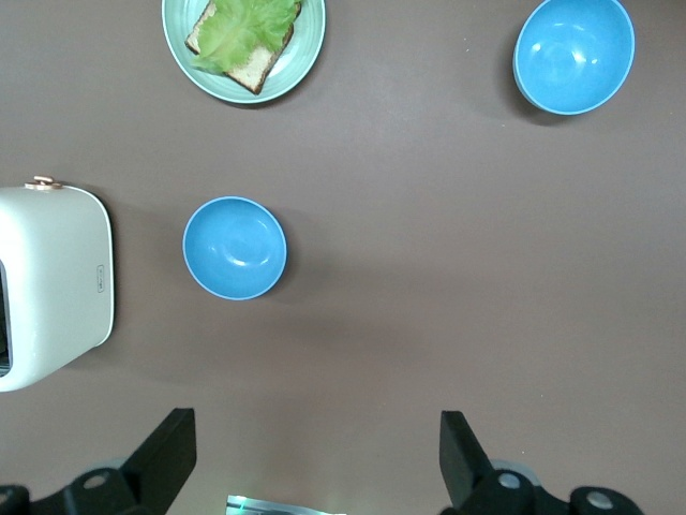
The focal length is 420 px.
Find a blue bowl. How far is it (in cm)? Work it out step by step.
Location: (572, 59)
Edge pixels: (513, 57), (632, 57)
Apparent size = 632 - 513 = 119 px
True size ≈ 13.3 cm
Distance = focal length * true size / apparent size = 420 * 13.3 / 119 = 46.9 cm
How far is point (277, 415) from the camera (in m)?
0.64
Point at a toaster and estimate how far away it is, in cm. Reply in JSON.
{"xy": [56, 230], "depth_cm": 47.4}
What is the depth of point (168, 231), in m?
0.58
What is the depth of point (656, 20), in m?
0.51
